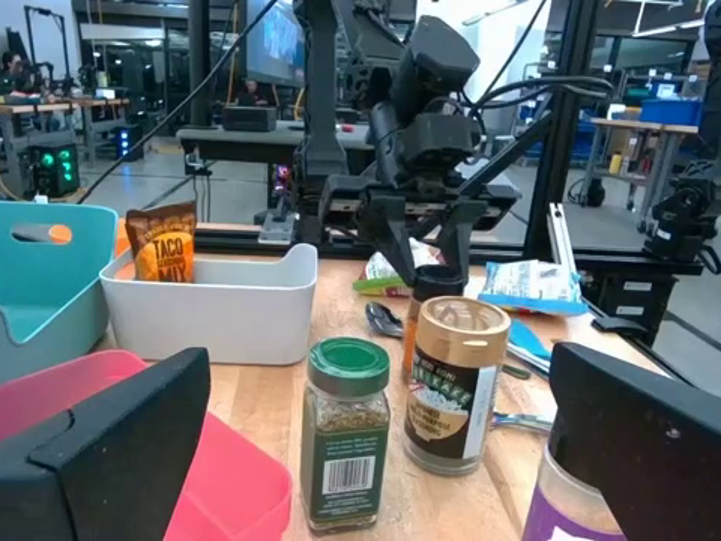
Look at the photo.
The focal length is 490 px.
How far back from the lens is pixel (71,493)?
About 5.8 cm.

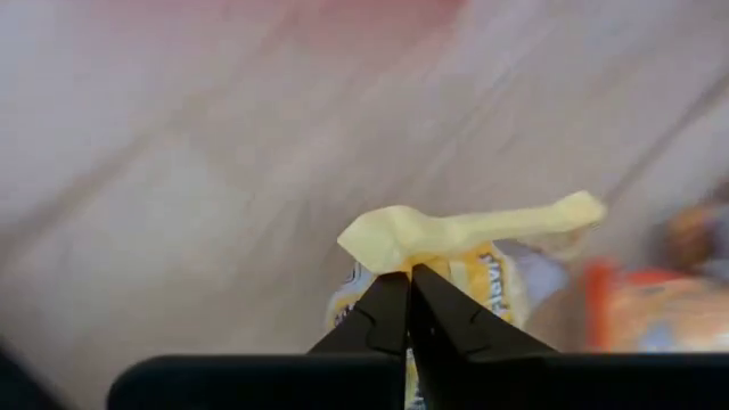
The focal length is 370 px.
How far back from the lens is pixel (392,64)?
About 19.5 cm.

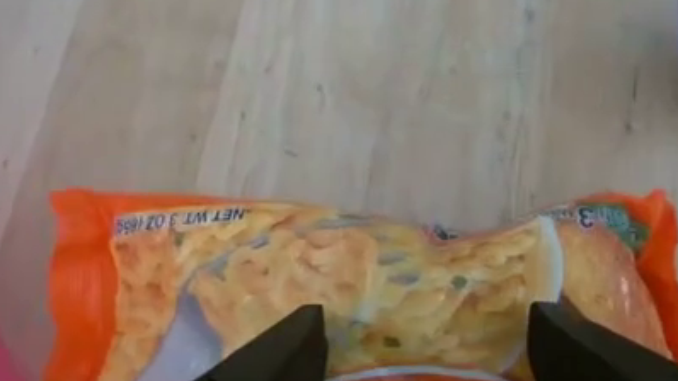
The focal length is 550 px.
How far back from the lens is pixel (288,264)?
About 11.0 cm.

